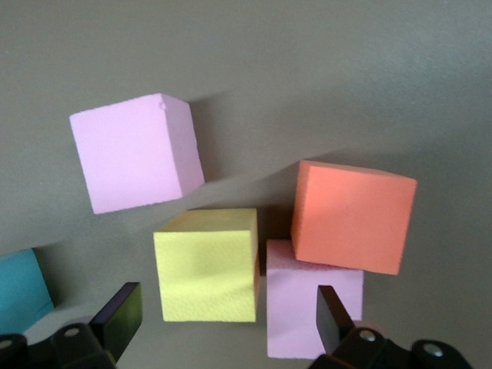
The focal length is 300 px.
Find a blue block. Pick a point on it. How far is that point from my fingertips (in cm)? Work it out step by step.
Where the fingertips would meet: at (229, 300), depth: about 16.4 cm
Blue block: at (26, 301), depth: about 24.3 cm
Forward = object depth - fingertip depth = 24.3 - 16.4 = 7.9 cm
Right of the fingertips: about -17.2 cm
Down from the fingertips: about 3.1 cm
Distance = sqrt(forward^2 + right^2 + down^2) = sqrt(7.9^2 + (-17.2)^2 + 3.1^2) = 19.2 cm
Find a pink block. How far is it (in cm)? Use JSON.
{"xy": [135, 144], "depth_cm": 17.8}
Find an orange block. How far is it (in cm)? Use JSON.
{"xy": [352, 211], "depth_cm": 17.7}
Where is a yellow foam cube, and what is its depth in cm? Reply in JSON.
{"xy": [205, 247], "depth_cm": 18.2}
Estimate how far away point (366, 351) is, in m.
0.097
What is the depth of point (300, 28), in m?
0.218
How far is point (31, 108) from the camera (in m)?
0.241
